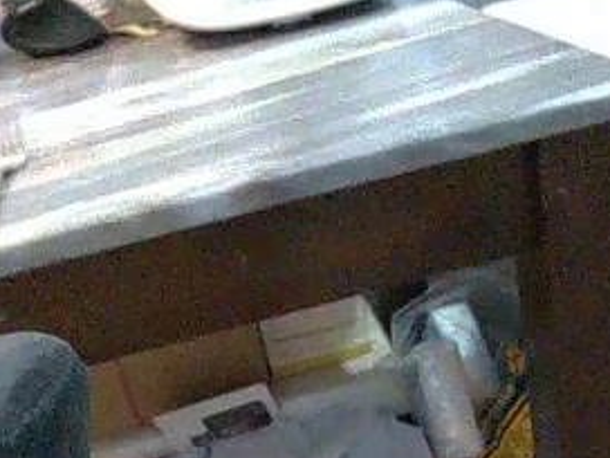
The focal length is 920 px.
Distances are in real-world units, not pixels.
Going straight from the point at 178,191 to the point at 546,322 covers 0.254 m.
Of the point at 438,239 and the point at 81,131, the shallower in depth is the point at 438,239.
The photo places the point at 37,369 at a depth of 0.087 m.
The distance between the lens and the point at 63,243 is 0.473 m.
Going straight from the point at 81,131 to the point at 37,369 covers 0.596 m.
